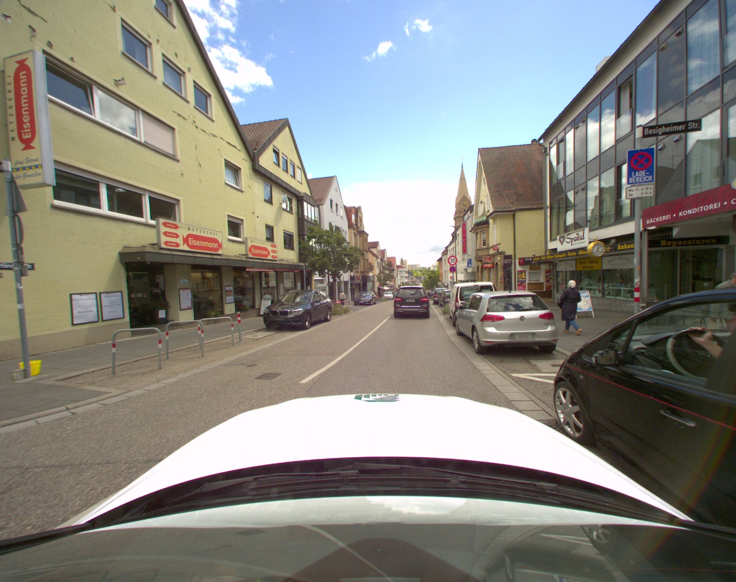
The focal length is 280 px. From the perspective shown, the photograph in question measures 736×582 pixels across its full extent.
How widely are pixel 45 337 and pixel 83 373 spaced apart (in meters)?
3.07

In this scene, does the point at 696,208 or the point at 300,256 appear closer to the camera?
the point at 696,208

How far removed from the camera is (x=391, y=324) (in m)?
12.2

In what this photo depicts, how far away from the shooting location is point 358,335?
9.53 m

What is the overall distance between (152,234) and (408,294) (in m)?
10.9

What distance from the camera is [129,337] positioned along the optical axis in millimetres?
9074

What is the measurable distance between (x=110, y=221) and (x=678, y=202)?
18.1 meters

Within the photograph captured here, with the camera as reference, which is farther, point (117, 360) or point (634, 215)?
point (634, 215)

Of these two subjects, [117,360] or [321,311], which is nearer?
[117,360]

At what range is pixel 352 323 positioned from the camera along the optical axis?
13002 mm

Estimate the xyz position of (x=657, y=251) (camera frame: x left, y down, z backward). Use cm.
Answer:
(-1213, -161, -1176)

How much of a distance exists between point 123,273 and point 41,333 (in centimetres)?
259

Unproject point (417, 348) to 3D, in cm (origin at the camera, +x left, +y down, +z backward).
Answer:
(-115, 151, -714)

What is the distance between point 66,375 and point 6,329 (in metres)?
3.01

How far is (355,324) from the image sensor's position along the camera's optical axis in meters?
12.6

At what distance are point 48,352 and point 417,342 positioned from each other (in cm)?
974

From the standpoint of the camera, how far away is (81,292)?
7905 mm

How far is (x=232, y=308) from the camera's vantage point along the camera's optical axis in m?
14.3

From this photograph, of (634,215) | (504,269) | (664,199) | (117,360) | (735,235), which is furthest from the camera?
(504,269)

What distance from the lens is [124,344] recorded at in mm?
8047

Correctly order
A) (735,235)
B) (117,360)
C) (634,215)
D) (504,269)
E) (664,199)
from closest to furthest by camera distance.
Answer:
(117,360) → (735,235) → (664,199) → (634,215) → (504,269)

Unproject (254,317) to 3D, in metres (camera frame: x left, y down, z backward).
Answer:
(6.65, 1.58, -15.50)

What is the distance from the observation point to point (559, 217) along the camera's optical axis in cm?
1754
